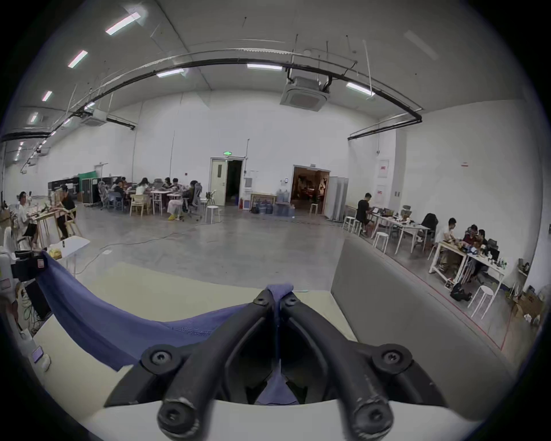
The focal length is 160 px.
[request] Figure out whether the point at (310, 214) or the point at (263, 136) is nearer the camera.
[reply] the point at (263, 136)
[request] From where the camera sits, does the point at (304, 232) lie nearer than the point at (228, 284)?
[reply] no
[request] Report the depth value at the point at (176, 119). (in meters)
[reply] 5.56 m
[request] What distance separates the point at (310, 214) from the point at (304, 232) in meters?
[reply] 2.95 m
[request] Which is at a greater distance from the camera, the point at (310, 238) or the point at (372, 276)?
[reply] the point at (310, 238)
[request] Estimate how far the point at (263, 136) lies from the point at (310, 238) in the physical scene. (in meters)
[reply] 4.65 m
